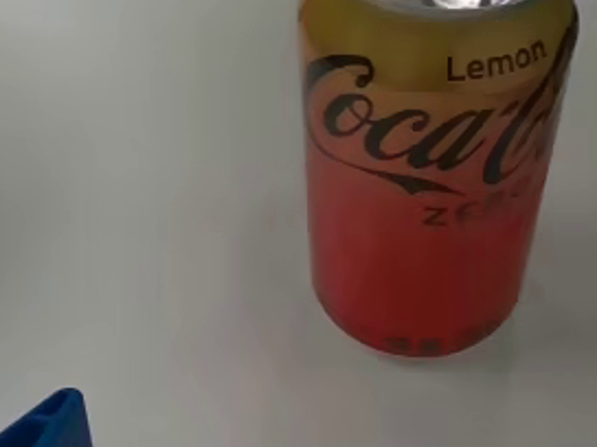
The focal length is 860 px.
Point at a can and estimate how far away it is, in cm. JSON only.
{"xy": [435, 62], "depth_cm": 17.9}
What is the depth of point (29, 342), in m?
0.256
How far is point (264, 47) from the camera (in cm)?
36.3
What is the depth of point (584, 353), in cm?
25.8
